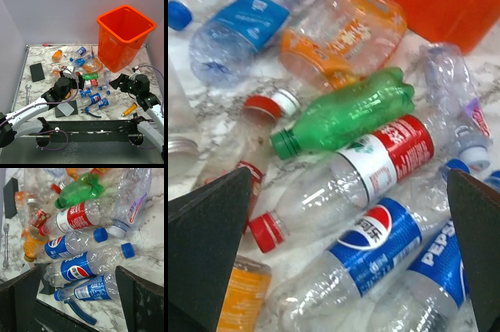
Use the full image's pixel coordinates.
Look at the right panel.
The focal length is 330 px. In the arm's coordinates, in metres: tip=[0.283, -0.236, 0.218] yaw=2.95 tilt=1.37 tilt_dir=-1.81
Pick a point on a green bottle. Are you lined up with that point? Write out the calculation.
Green bottle: pixel (345, 109)
Spot straight below the gripper: (309, 249)
Gap right in the picture ≈ 0.023 m
Gap up in the picture ≈ 0.131 m
Picture right, in the arm's axes = (cos(yaw), sin(yaw)) = (cos(2.95), sin(2.95)) = (-0.982, 0.190)
Picture up, in the arm's axes = (-sin(yaw), cos(yaw)) = (-0.190, -0.982)
Move = gap right · picture right + gap up · picture up = 0.023 · (-0.982, 0.190) + 0.131 · (-0.190, -0.982) = (-0.047, -0.124) m
Goal = tip + move = (0.283, -0.236) + (-0.047, -0.124) = (0.236, -0.360) m
Distance to move = √((-0.047)² + (-0.124)²) = 0.133 m
Lined up (within 0.02 m)? 0.133 ≥ 0.02, so no
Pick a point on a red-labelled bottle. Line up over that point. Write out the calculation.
Red-labelled bottle: pixel (373, 160)
Spot straight below the gripper: (309, 249)
Gap right in the picture ≈ 0.049 m
Gap up in the picture ≈ 0.072 m
Picture right, in the arm's axes = (cos(yaw), sin(yaw)) = (cos(2.95), sin(2.95)) = (-0.982, 0.190)
Picture up, in the arm's axes = (-sin(yaw), cos(yaw)) = (-0.190, -0.982)
Move = gap right · picture right + gap up · picture up = 0.049 · (-0.982, 0.190) + 0.072 · (-0.190, -0.982) = (-0.062, -0.061) m
Goal = tip + move = (0.283, -0.236) + (-0.062, -0.061) = (0.221, -0.297) m
Distance to move = √((-0.062)² + (-0.061)²) = 0.087 m
Already lined up (within 0.02 m)? 0.087 ≥ 0.02, so no
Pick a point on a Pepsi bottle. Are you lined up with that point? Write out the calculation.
Pepsi bottle: pixel (373, 248)
Spot straight below the gripper: (309, 249)
Gap right in the picture ≈ 0.049 m
Gap up in the picture ≈ -0.008 m
Picture right, in the arm's axes = (cos(yaw), sin(yaw)) = (cos(2.95), sin(2.95)) = (-0.982, 0.190)
Picture up, in the arm's axes = (-sin(yaw), cos(yaw)) = (-0.190, -0.982)
Move = gap right · picture right + gap up · picture up = 0.049 · (-0.982, 0.190) + (-0.008) · (-0.190, -0.982) = (-0.047, 0.017) m
Goal = tip + move = (0.283, -0.236) + (-0.047, 0.017) = (0.236, -0.219) m
Distance to move = √((-0.047)² + 0.017²) = 0.050 m
Lined up (within 0.02 m)? 0.050 ≥ 0.02, so no
